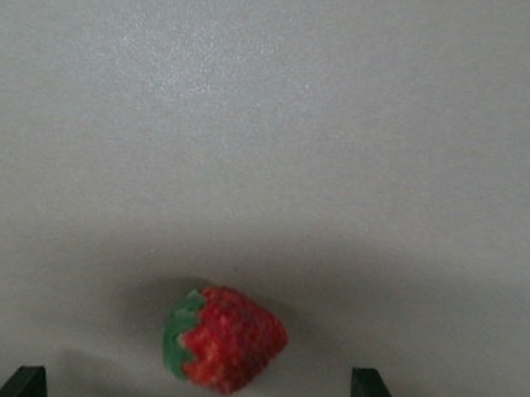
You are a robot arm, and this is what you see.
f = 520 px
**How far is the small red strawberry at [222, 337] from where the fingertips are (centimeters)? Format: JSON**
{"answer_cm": 2.7}

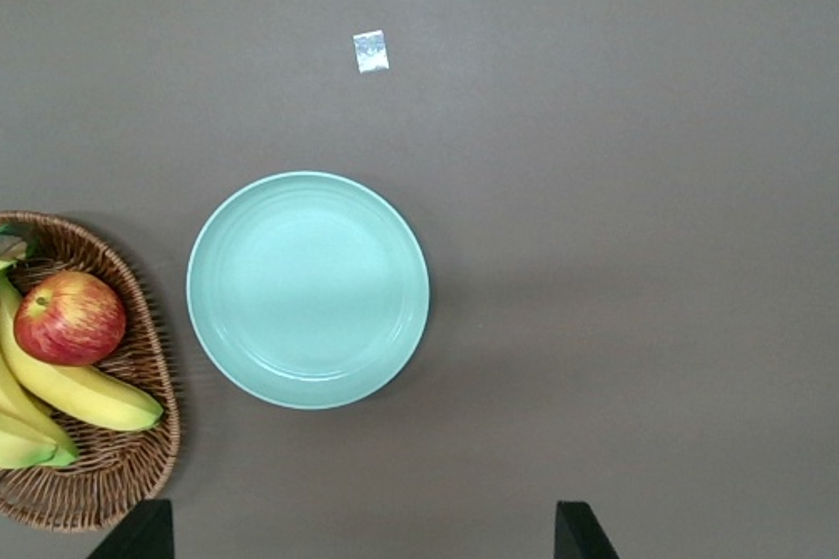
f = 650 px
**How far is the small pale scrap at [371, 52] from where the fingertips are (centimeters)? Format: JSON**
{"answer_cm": 42.4}

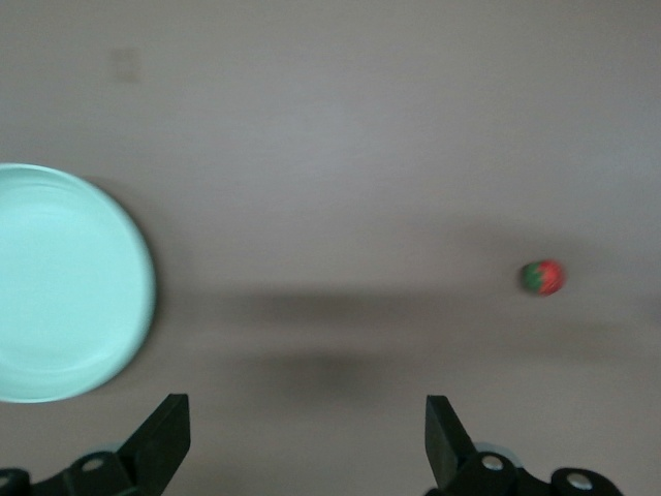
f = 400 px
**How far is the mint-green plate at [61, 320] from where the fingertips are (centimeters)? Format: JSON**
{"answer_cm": 29.6}

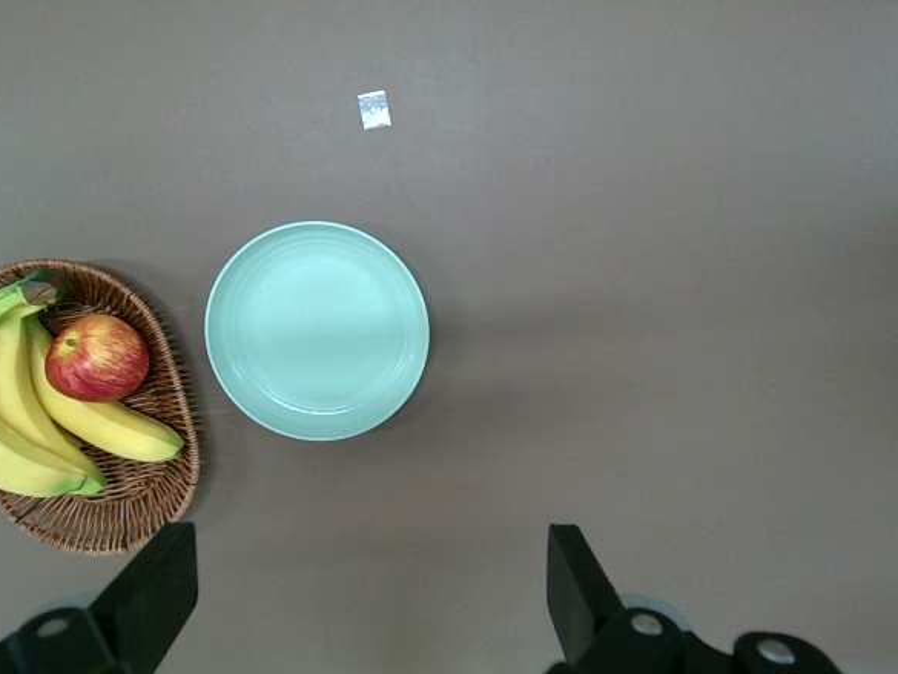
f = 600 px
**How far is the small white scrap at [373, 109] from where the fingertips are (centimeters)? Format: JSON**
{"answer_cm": 42.1}

